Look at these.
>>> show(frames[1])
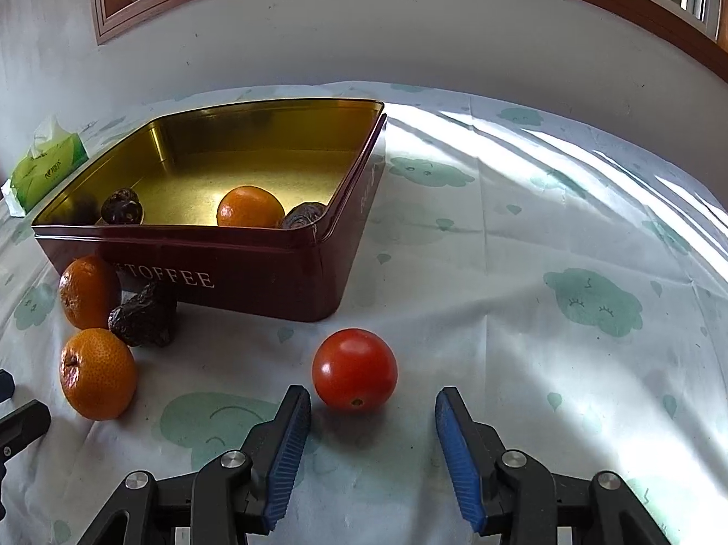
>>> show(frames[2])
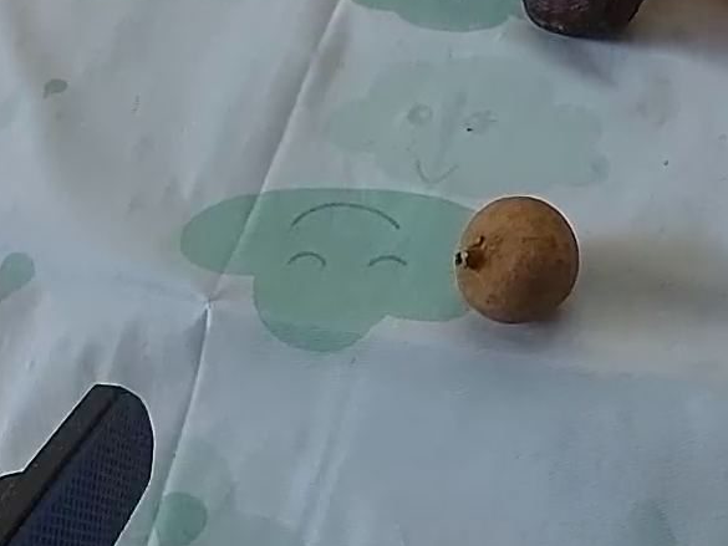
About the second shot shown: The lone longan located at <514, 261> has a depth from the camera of fourteen centimetres.
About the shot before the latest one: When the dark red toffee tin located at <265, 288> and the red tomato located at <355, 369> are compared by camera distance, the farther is the dark red toffee tin.
